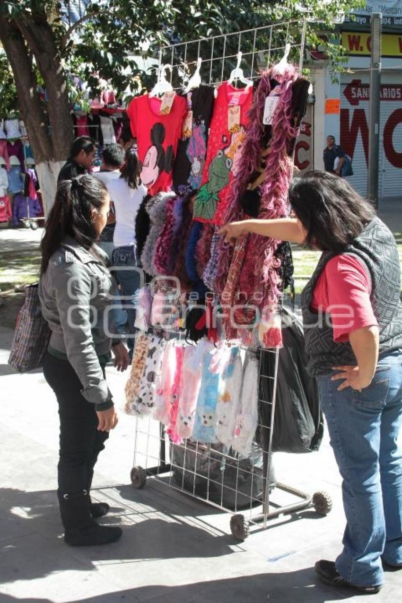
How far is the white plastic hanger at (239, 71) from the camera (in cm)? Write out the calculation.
Opposite edges: (240, 51), (240, 82)
Real span ~ 15.6 cm
Apparent span = 82 - 51 = 31 px
Focal length ~ 780 px
Depth = focal length * real span / apparent span = 780 * 15.6 / 31 = 392.5 cm
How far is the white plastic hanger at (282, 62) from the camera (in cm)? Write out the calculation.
Opposite edges: (290, 44), (272, 75)
Real span ~ 16.1 cm
Apparent span = sqrt((290 - 272)**2 + (75 - 44)**2) = 36 px
Depth = focal length * real span / apparent span = 780 * 16.1 / 36 = 348.8 cm
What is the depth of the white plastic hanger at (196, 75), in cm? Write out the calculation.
Opposite edges: (200, 58), (185, 93)
Real span ~ 21.1 cm
Apparent span = sqrt((200 - 185)**2 + (93 - 58)**2) = 38 px
Depth = focal length * real span / apparent span = 780 * 21.1 / 38 = 433.1 cm
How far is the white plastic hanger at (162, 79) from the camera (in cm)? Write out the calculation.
Opposite edges: (167, 64), (152, 97)
Real span ~ 20.7 cm
Apparent span = sqrt((167 - 152)**2 + (97 - 64)**2) = 36 px
Depth = focal length * real span / apparent span = 780 * 20.7 / 36 = 448.5 cm
